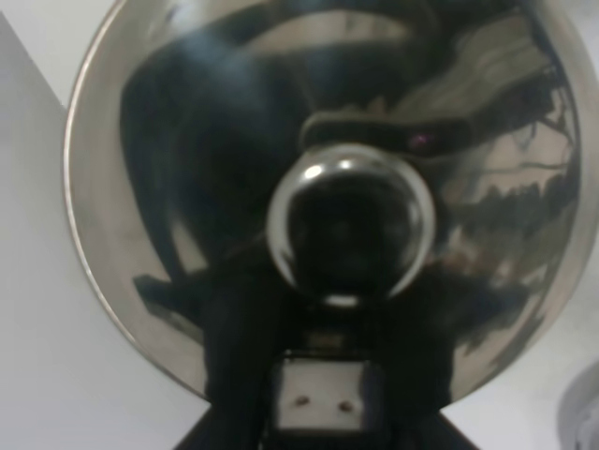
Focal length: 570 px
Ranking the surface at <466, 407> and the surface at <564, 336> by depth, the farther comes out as the surface at <466, 407>.
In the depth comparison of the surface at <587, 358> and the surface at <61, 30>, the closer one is the surface at <587, 358>.
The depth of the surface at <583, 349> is two hundred ten millimetres.
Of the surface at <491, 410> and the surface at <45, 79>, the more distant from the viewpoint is the surface at <45, 79>.
